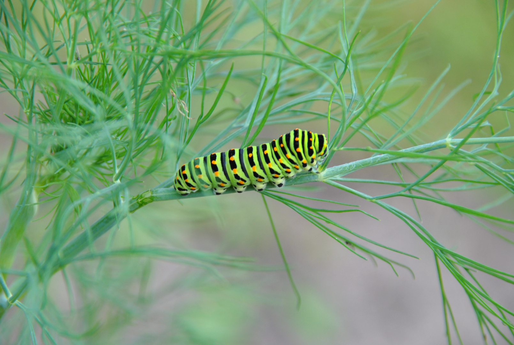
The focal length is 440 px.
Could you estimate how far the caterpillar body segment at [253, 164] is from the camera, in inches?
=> Somewhere near 4.2 inches.
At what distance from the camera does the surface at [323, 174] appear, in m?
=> Around 0.099 metres.
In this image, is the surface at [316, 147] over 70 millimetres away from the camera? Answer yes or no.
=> Yes.
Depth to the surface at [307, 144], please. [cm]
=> I'd estimate 10.4 centimetres.
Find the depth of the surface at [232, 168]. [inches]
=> Close to 4.2 inches.
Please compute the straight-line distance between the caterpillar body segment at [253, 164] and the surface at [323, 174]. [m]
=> approx 0.017 metres
